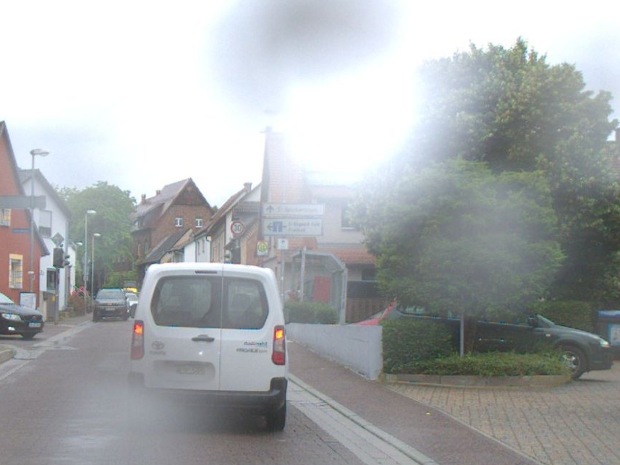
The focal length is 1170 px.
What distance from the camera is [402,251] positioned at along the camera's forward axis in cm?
2069

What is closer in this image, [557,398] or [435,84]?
[557,398]

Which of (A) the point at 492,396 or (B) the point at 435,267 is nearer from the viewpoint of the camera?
(A) the point at 492,396

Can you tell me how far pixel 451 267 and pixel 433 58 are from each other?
18.2 metres

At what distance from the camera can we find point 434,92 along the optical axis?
125ft

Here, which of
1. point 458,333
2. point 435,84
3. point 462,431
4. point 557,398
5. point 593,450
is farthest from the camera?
point 435,84

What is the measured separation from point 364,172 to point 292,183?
11815 millimetres

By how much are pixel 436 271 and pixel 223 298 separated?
831cm

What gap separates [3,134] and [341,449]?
3953 cm

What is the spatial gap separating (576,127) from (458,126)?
3.31 metres

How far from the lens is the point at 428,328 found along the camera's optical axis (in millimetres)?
20036

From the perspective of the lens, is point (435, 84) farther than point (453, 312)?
Yes

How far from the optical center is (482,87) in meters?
36.4

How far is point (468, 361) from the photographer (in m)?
19.9

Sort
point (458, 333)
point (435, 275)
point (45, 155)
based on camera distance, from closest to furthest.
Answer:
point (435, 275) → point (458, 333) → point (45, 155)

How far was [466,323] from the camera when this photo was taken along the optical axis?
65.6 feet

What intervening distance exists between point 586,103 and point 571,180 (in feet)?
7.97

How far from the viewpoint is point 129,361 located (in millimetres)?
12189

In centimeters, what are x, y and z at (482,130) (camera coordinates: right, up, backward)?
(510, 287, -3548)

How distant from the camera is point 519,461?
1090 cm

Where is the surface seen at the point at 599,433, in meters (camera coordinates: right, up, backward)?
(3.21, -2.15, -13.34)

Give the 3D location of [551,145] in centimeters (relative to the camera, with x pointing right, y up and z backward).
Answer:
(768, 263, -3844)

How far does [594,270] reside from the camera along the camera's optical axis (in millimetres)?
36470
